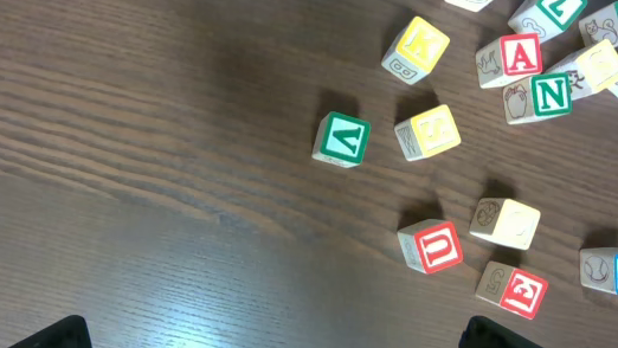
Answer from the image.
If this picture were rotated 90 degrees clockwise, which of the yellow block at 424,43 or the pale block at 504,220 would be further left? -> the pale block
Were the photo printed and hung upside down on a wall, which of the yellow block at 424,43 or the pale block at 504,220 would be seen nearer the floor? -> the yellow block
